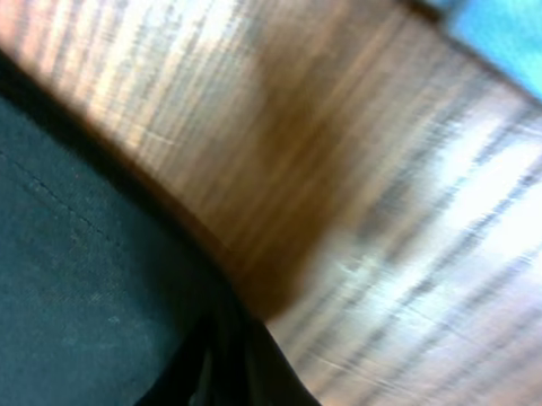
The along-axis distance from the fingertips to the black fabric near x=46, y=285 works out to 1 cm.
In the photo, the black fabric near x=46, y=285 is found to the left of the gripper.
